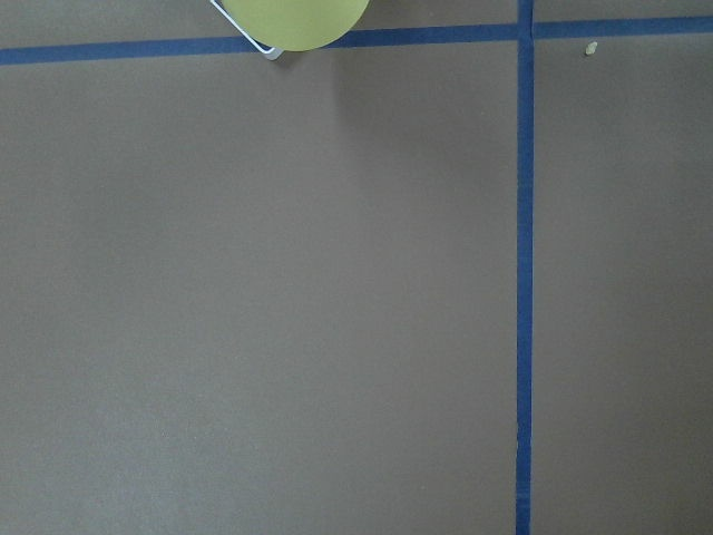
Input: Quick sanity check: point (144,119) more than 6 inches out from the camera? Return a boolean.
Output: true
Input: Compute the depth of point (304,427) in camera coordinates. Answer in inches. Say it as you would aloud.
Output: fourteen inches
Input: How far does point (591,295) lie from the point of view of this shot? Answer in inches. Say it as you would aloud.
Output: thirteen inches
Input: What distance separates point (298,483) from the camera? Answer in inches. Say it as you would aloud.
Output: fourteen inches
Input: What distance is point (40,17) from the camera at? Answer in inches. Say it as you would aloud.
Output: thirteen inches
Input: Camera-to-point (67,485) range? Answer in inches. Say it as you would aloud.
Output: fourteen inches
Input: Next, the distance between point (591,295) and point (40,17). Answer in inches. Say it as you would aloud.
Output: sixteen inches
Input: What's the distance to point (464,329) from the camera position? Answer in inches. Say it as you would aloud.
Output: thirteen inches
